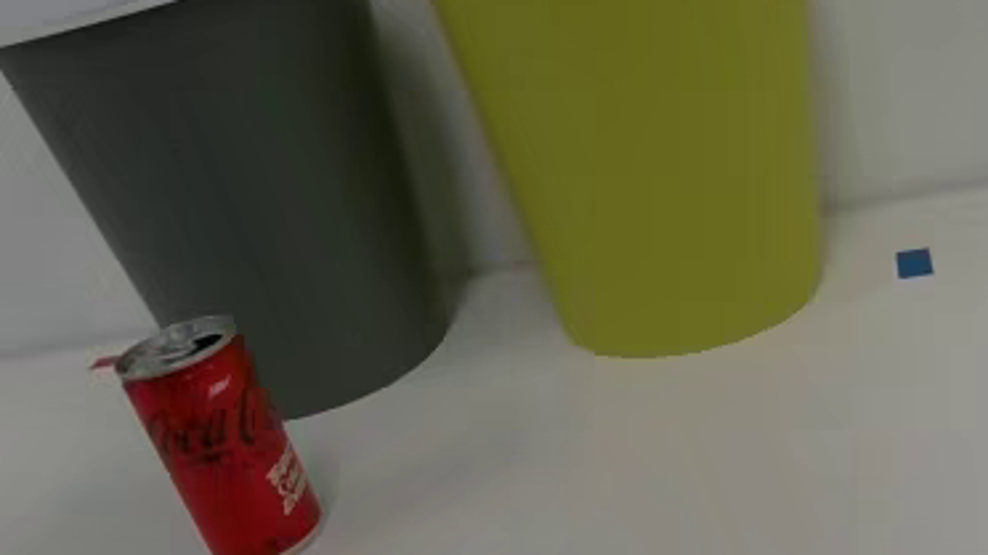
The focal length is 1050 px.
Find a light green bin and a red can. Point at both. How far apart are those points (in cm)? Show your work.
Light green bin: at (641, 96), depth ≈ 47.9 cm
Red can: at (221, 442), depth ≈ 43.6 cm
Gap across the image ≈ 23.7 cm
Depth gap = 47.9 - 43.6 = 4.3 cm
Straight-line distance = sqrt(gap across the image^2 + depth gap^2) = sqrt(23.7^2 + 4.3^2) = 24.1 cm
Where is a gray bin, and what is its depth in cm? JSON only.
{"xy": [240, 181], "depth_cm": 52.6}
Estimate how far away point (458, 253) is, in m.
0.734
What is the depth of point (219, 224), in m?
0.534
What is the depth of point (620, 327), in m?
0.561
